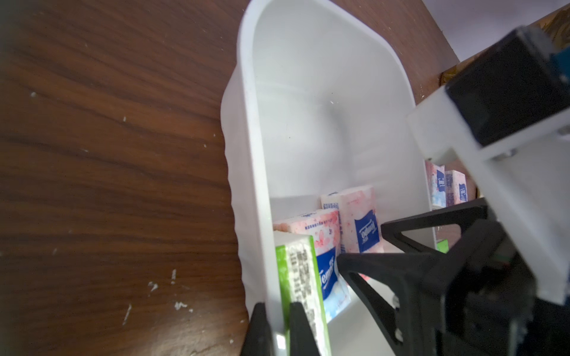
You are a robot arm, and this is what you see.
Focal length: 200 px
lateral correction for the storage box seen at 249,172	left
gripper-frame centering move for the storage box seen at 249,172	left: 15 mm / up: 57 mm
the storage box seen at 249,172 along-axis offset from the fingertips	15 mm
